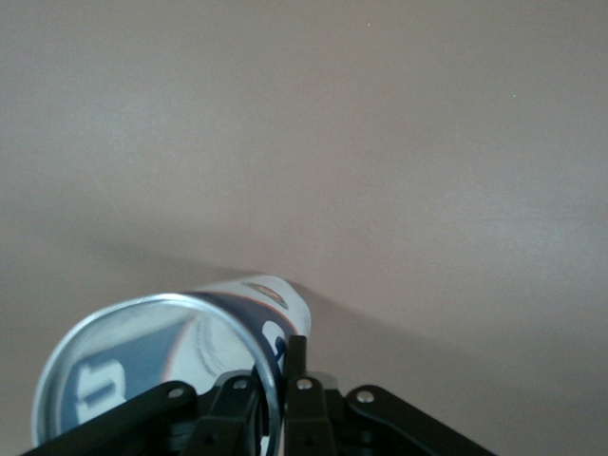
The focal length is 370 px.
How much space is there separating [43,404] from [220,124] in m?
0.24

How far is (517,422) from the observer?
30.2 centimetres

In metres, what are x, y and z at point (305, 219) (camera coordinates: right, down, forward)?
(-0.001, -0.010, 0.316)

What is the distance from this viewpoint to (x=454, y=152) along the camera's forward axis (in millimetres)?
306

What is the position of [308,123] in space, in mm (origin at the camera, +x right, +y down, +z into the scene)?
(1, -94, 316)

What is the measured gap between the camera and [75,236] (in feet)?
1.09

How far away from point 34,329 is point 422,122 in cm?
39.5

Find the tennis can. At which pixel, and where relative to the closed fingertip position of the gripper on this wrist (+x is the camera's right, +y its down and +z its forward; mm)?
(162, 365), offset (-67, 9, 33)

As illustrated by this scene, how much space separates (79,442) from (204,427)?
0.106 ft

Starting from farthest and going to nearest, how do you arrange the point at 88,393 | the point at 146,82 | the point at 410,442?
the point at 146,82
the point at 88,393
the point at 410,442

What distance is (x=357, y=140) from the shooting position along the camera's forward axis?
1.025ft

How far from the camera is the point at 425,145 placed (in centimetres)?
30.8

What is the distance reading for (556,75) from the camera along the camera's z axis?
0.30 m

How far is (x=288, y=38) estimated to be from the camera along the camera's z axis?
1.039 feet

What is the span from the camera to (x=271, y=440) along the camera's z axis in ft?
0.40

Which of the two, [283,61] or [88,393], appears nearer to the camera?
[88,393]

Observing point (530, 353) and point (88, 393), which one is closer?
point (88, 393)

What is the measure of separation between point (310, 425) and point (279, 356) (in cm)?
5.0
